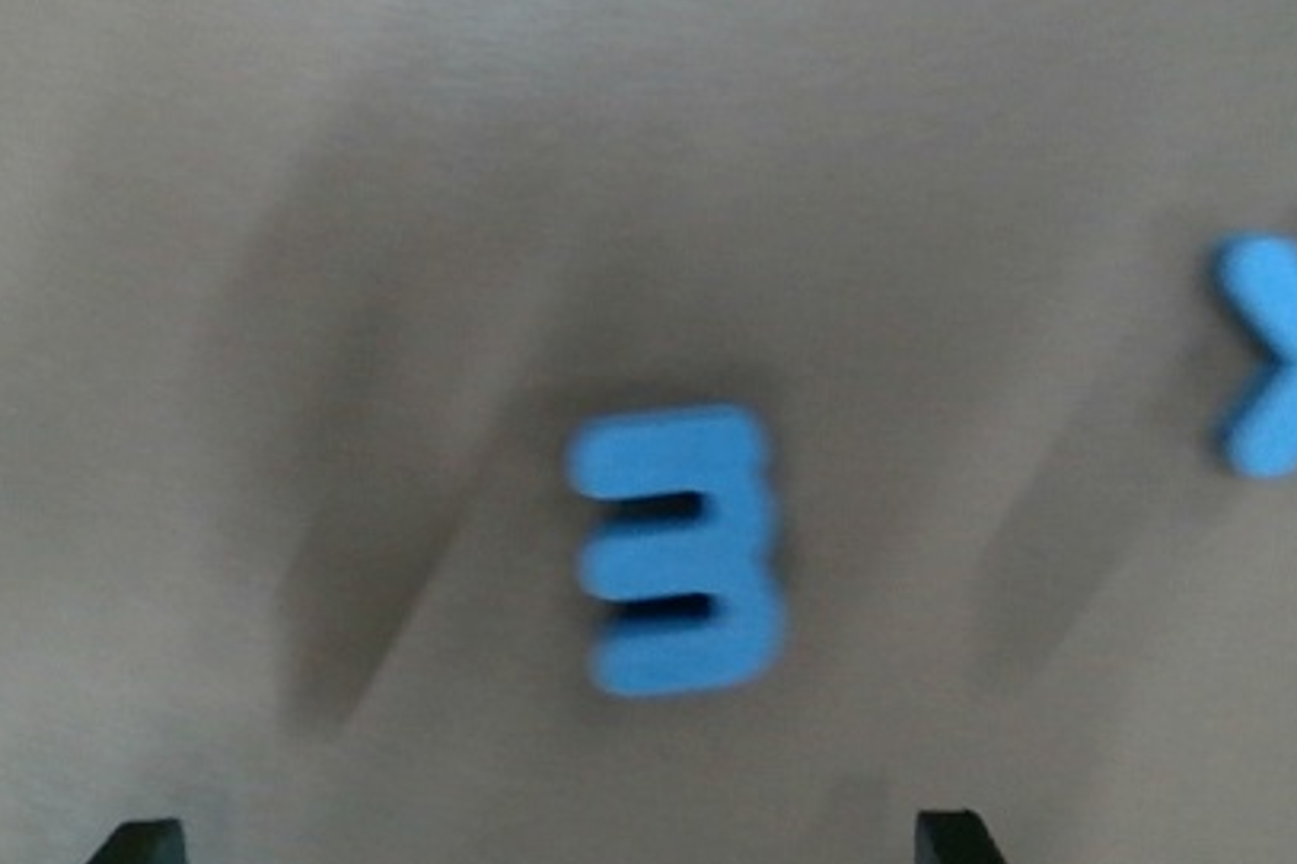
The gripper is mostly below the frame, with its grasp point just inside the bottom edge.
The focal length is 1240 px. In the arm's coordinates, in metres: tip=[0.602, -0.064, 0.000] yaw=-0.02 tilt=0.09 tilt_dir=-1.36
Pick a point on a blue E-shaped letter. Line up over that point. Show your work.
Blue E-shaped letter: at (680, 549)
Going straight down, the gripper lands at: (558, 808)
Error right in the image ≈ 0.016 m
Error up in the image ≈ 0.039 m
Image right, in the arm's axes = (cos(yaw), sin(yaw)) = (cos(-0.02), sin(-0.02)) = (1.000, -0.020)
Image up, in the arm's axes = (-sin(yaw), cos(yaw)) = (0.020, 1.000)
Move = error right · image right + error up · image up = 0.016 · (1.000, -0.020) + 0.039 · (0.020, 1.000) = (0.017, 0.039) m
Target = tip + move = (0.602, -0.064) + (0.017, 0.039) = (0.619, -0.025) m
Length of the move = √(0.017² + 0.039²) = 0.043 m
Lined up before the move (within 0.02 m)? 0.043 ≥ 0.02, so no
